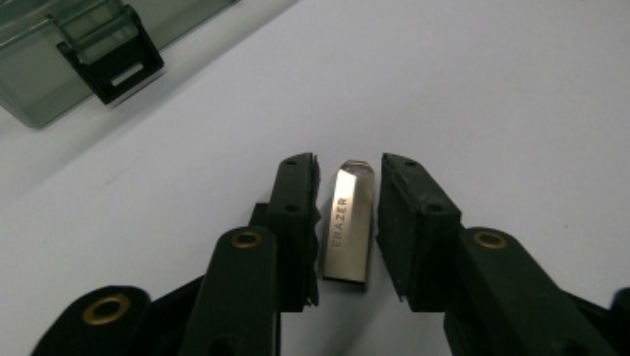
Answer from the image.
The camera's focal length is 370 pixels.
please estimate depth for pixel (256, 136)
about 128 mm
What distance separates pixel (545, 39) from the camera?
about 147 mm
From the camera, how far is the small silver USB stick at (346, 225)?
about 101 mm
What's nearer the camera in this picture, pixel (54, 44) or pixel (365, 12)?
pixel (54, 44)
